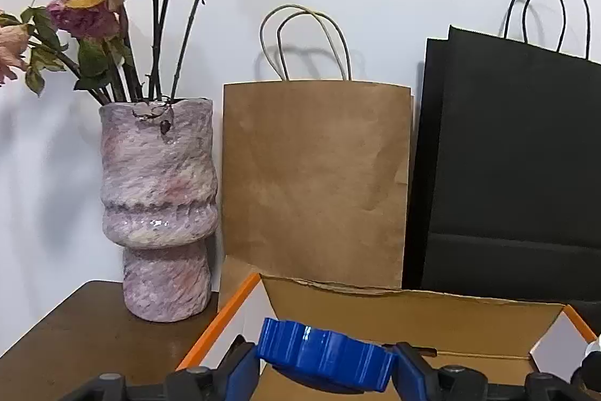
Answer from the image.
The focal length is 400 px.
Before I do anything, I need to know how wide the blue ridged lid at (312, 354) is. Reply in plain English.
About 1.6 centimetres.
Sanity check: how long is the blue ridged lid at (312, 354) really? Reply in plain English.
It comes to about 4.7 centimetres.
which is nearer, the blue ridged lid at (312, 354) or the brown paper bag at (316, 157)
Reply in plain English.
the blue ridged lid
